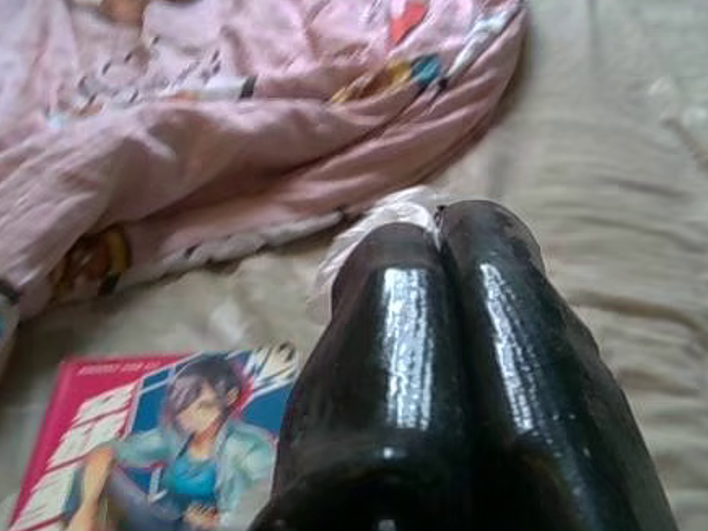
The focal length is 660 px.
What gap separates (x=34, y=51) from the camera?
2.306 feet

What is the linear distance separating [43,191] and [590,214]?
40.4cm

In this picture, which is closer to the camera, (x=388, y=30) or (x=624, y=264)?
(x=624, y=264)

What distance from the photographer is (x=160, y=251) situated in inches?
19.39

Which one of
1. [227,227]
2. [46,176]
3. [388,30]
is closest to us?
[46,176]

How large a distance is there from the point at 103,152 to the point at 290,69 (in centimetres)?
20.8

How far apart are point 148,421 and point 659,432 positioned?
12.24 inches

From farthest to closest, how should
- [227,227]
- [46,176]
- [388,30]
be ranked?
[388,30]
[227,227]
[46,176]

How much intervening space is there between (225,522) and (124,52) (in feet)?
1.744

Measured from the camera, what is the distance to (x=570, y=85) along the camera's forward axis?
640 millimetres

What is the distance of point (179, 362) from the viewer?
0.431 m

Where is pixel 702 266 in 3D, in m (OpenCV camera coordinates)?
(0.266, 0.001, 0.478)

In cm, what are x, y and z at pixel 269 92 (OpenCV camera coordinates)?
(-7.5, -15.2, 57.7)

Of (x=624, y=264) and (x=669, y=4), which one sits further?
(x=669, y=4)

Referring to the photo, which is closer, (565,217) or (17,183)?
(17,183)

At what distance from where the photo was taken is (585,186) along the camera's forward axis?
543 millimetres

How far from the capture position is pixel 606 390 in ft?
0.215

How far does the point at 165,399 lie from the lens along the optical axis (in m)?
0.412

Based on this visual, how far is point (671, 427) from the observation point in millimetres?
389

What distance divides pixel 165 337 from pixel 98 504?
0.391 feet

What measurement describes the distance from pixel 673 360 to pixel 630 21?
0.461 meters

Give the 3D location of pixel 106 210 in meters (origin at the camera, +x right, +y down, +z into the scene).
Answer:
(-0.173, -0.038, 0.469)

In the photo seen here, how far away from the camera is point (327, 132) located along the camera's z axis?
53.7 cm
